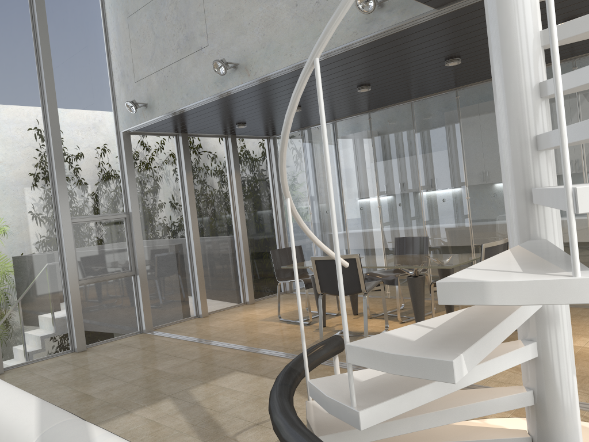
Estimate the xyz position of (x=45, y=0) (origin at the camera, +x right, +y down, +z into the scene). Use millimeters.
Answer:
(-3037, -2693, 6228)

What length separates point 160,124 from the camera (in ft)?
21.5

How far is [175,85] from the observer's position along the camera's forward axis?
579cm

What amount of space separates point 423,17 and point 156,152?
4.58 meters

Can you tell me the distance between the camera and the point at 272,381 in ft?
14.1

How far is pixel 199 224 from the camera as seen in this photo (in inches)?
301

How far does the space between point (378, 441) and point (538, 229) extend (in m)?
1.09

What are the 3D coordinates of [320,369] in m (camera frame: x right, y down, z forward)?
(0.22, 1.30, 4.47)

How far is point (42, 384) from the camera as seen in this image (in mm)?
4950

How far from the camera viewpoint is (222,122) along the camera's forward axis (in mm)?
6924

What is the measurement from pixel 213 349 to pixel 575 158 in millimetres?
4428

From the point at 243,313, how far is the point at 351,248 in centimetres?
188

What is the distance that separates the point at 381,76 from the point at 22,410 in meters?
4.40

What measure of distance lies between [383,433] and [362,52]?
3354 millimetres

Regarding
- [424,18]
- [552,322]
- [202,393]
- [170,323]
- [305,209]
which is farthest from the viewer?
[305,209]

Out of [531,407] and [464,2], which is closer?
[531,407]

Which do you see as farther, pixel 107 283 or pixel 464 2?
pixel 107 283

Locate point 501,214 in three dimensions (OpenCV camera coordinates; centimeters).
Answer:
(249, -8, 613)

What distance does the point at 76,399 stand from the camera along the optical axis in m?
4.41

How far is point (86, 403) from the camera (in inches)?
168

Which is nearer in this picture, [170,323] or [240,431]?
[240,431]

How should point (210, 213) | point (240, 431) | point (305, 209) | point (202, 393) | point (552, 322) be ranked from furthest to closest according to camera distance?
1. point (305, 209)
2. point (210, 213)
3. point (202, 393)
4. point (240, 431)
5. point (552, 322)

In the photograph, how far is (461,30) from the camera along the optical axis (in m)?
4.08
